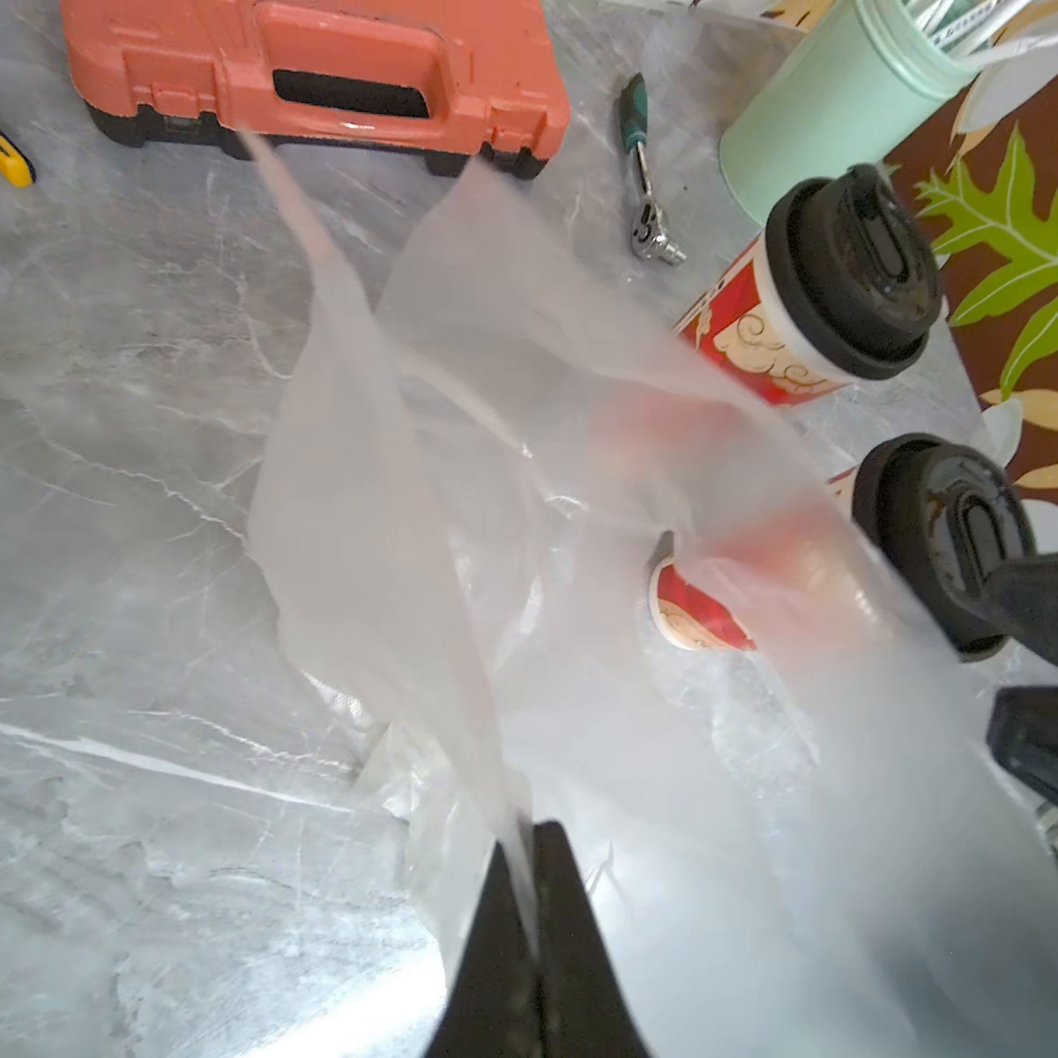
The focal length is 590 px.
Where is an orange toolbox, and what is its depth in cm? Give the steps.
Pixel: (435, 78)
Opposite edges: (77, 89), (564, 89)
Span in pixels = 564 - 77 = 487 px
Actual span ≈ 26.2 cm
Depth = focal length · actual span / span in pixels = 590 · 26.2 / 487 = 31.7 cm
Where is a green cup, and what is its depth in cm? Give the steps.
Pixel: (863, 78)
Opposite edges: (787, 57), (877, 161)
Span in pixels = √((877 - 787)² + (161 - 57)²) = 138 px
Actual span ≈ 9.9 cm
Depth = focal length · actual span / span in pixels = 590 · 9.9 / 138 = 42.3 cm
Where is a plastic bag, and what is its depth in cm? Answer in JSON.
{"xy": [787, 887], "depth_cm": 36.5}
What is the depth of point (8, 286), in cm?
28.0
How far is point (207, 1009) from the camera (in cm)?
24.9
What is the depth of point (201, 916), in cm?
25.5
